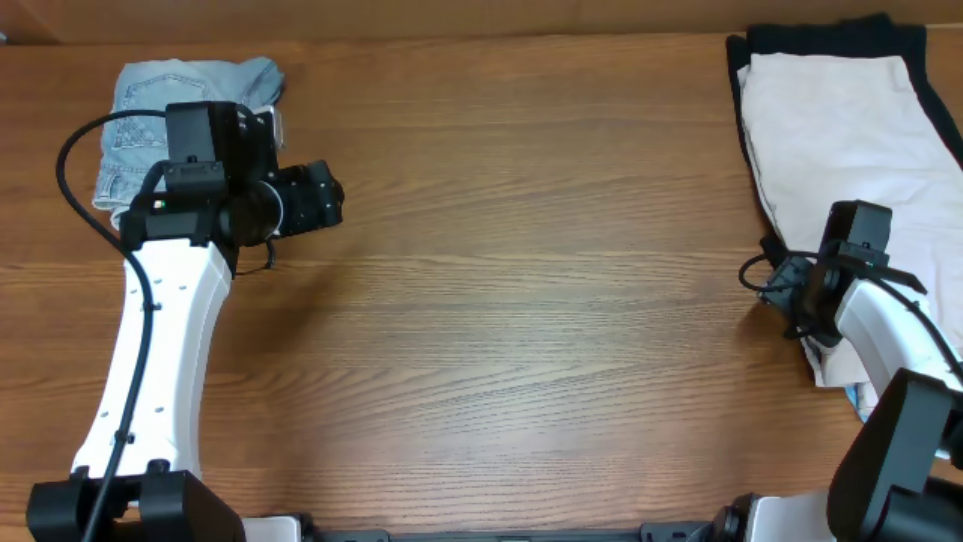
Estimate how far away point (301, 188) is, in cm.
68.5
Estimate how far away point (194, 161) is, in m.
0.570
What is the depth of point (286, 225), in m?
0.694
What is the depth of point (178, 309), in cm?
47.1
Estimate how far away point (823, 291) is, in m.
0.654
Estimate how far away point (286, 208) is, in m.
0.683
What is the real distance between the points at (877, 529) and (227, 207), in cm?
51.4
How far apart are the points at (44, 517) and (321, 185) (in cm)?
39.6
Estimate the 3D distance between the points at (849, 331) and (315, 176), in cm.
53.0
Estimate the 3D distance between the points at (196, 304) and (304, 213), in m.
0.222
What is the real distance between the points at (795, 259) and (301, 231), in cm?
57.2
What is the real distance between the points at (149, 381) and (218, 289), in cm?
9.9
